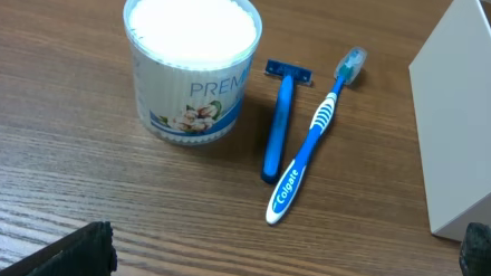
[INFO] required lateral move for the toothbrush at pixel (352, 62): Right.
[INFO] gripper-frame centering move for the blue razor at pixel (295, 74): Right 4 millimetres, then down 36 millimetres.
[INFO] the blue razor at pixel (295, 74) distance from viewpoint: 314 millimetres.
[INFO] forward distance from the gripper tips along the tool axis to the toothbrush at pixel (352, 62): 237 millimetres.
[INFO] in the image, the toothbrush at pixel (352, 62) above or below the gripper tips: Above.
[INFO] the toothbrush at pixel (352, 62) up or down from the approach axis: Down.
